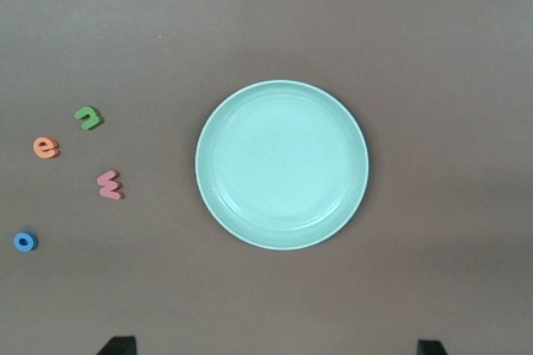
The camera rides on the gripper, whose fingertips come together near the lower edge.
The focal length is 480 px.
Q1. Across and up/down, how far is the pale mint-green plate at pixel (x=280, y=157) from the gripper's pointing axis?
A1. The alignment correction needed for the pale mint-green plate at pixel (x=280, y=157) in the gripper's frame is 23 mm left and 36 mm up.

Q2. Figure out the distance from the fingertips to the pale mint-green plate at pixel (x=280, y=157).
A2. The pale mint-green plate at pixel (x=280, y=157) is 407 mm away.

